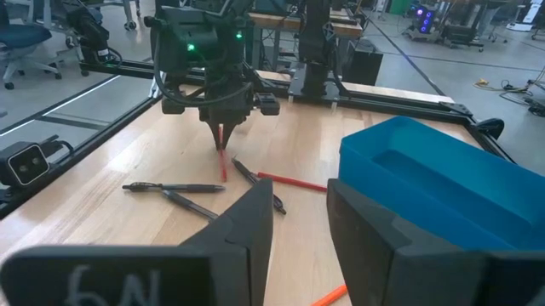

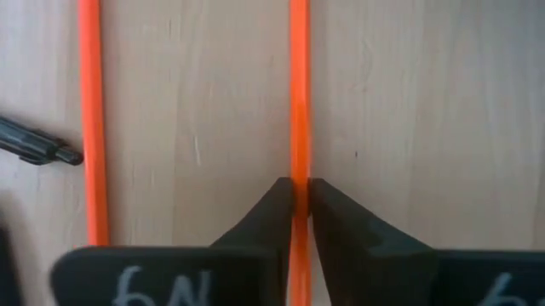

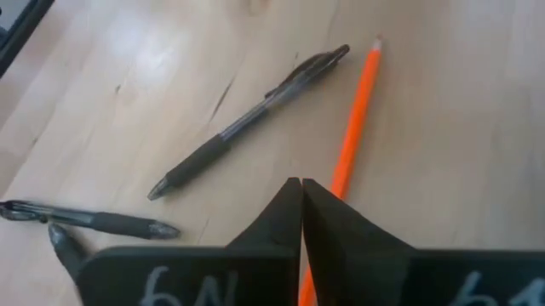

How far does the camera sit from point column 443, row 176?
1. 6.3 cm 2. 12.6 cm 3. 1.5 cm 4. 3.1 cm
2
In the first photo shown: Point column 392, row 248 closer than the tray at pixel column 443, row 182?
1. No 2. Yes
2
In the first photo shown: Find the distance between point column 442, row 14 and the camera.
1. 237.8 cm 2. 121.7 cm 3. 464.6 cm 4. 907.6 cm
3
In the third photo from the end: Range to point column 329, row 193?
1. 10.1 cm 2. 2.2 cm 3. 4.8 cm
1
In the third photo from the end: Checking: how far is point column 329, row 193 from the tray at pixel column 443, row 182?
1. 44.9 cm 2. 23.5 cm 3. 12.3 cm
1
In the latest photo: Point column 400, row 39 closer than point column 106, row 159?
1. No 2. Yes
2
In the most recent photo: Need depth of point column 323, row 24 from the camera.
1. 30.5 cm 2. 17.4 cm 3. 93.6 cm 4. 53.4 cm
2
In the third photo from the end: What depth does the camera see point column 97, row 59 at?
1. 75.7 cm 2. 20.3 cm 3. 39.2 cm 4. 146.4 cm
1
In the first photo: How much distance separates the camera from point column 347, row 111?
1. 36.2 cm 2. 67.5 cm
2
